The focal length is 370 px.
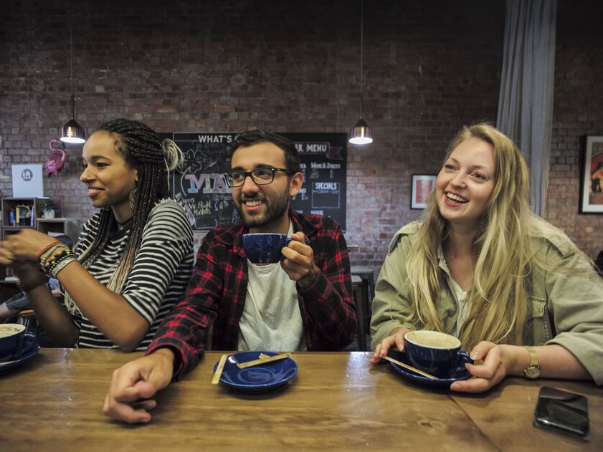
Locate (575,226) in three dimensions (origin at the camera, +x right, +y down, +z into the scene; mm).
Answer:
(3436, 1, 4766)

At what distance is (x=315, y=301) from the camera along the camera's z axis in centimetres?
122

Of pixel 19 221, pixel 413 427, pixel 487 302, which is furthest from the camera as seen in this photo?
pixel 19 221

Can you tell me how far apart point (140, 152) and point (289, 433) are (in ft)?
3.90

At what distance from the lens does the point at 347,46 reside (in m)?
4.62

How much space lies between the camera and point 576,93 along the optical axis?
4.72 meters

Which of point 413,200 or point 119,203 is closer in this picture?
point 119,203

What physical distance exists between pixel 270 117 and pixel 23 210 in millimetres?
3214

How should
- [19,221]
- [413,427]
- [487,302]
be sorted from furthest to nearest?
[19,221], [487,302], [413,427]

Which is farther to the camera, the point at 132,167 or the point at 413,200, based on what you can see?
the point at 413,200

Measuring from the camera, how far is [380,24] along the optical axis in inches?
182

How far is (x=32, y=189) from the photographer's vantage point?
176 inches

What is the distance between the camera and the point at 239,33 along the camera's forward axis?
4.54 m

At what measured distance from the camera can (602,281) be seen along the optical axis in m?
1.13

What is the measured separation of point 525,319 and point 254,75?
4.24m

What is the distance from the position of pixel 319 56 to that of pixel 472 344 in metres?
4.24

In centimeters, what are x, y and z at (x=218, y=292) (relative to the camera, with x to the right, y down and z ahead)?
(-33, 26, 141)

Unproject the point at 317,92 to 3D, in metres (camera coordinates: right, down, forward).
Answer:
(0.19, -1.69, 4.63)

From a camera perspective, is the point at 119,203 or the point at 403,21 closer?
the point at 119,203

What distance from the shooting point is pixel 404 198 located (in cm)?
475

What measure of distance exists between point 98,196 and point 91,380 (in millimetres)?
747

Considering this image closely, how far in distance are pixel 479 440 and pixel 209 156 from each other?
436 centimetres

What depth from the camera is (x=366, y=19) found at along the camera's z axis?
4.61 metres
